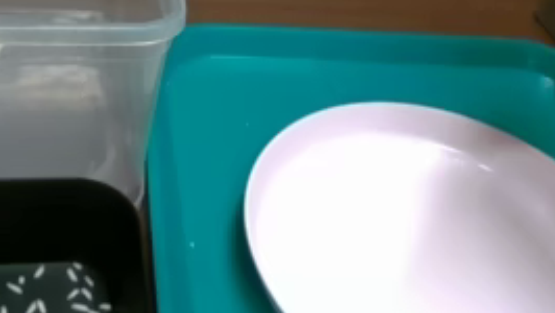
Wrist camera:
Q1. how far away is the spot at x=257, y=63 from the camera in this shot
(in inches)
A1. It's about 16.5 in away.

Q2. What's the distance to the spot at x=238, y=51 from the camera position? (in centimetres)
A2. Estimated at 41.9 cm.

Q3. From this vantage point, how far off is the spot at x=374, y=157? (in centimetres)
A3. It's 36.5 cm away.

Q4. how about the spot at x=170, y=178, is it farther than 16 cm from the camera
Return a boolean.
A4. true

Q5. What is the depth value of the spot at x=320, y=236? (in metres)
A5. The depth is 0.321 m.

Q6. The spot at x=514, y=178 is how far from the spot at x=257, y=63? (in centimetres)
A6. Straight line: 16.0 cm.

